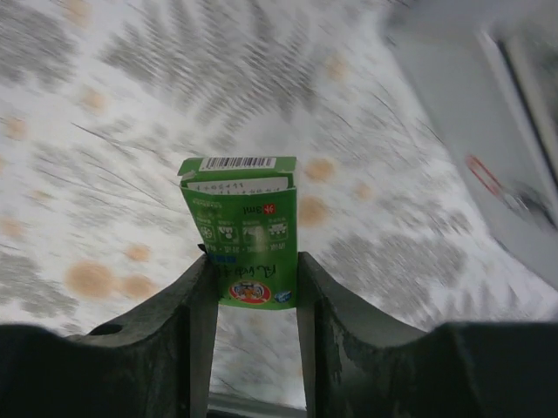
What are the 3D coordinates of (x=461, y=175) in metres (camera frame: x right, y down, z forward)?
(0.160, -0.029, 0.340)

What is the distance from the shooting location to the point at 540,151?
207 millimetres

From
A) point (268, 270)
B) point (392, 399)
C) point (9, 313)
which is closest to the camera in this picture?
point (392, 399)

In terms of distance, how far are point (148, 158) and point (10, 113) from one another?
10.1 centimetres

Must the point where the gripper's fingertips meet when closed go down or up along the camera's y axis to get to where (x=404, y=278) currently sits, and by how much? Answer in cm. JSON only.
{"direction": "down", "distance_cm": 5.0}

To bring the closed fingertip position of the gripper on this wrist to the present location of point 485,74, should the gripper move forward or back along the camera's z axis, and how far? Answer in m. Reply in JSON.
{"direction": "forward", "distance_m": 0.044}

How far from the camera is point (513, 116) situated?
0.197 meters

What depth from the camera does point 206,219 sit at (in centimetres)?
11.8

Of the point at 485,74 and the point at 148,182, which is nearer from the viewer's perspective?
the point at 485,74

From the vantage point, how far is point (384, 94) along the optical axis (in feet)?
0.985

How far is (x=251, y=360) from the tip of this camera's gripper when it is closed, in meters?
0.295

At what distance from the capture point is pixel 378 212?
0.348 metres

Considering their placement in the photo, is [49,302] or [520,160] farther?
[49,302]

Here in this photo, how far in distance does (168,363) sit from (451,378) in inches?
1.99

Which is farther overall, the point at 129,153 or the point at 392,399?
the point at 129,153

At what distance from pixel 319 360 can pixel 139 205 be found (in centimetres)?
25.3

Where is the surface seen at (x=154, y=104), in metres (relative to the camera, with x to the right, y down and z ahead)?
(-0.092, -0.077, 0.275)

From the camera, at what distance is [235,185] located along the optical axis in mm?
111

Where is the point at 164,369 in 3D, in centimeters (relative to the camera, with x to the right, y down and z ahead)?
(-2.0, 2.9, 6.6)

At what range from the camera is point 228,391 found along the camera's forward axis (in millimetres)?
423

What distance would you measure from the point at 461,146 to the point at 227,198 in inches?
9.48

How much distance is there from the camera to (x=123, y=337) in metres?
0.067

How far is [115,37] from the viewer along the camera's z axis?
0.251 metres

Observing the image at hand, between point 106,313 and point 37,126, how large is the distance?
7.10 inches

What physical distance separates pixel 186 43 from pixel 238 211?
19.3 cm

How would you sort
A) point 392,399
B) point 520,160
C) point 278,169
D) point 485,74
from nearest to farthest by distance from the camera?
point 392,399 → point 278,169 → point 485,74 → point 520,160

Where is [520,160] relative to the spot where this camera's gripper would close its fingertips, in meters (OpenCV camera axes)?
(0.147, -0.048, 0.073)
